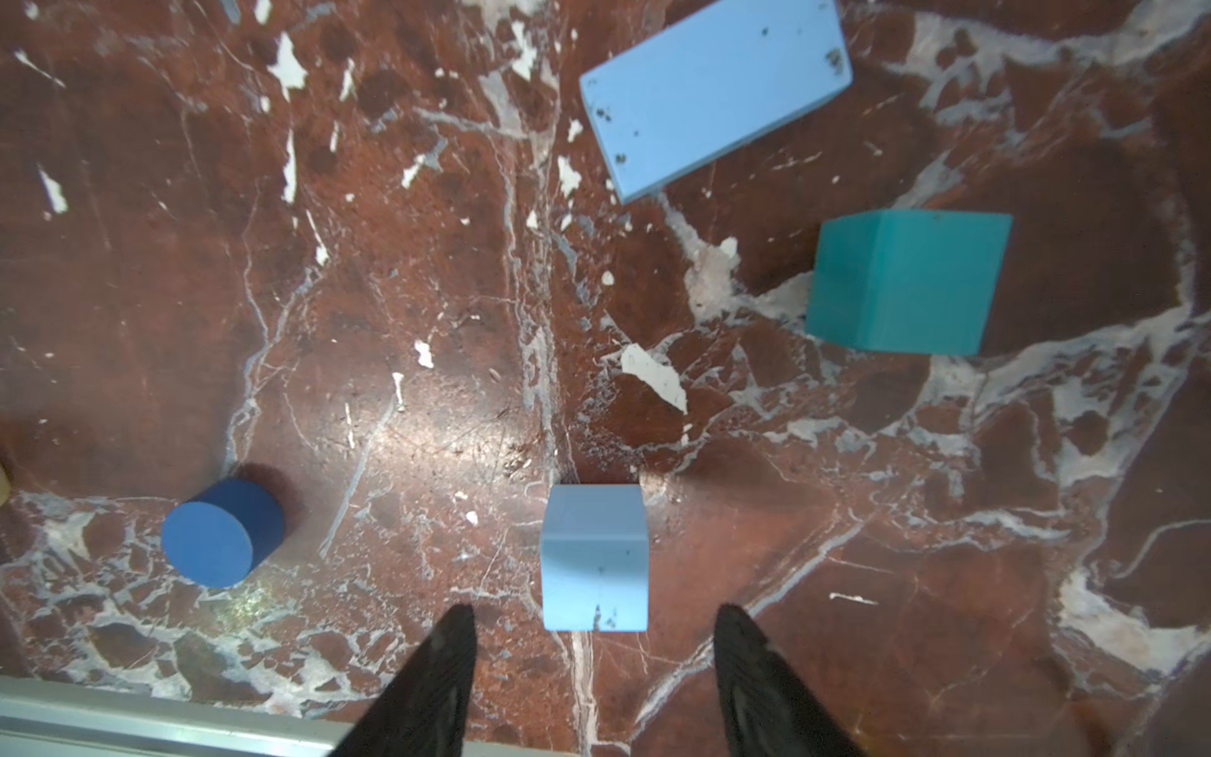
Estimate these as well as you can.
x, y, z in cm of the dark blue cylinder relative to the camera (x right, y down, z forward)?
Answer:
(-11.7, 4.4, 13.7)
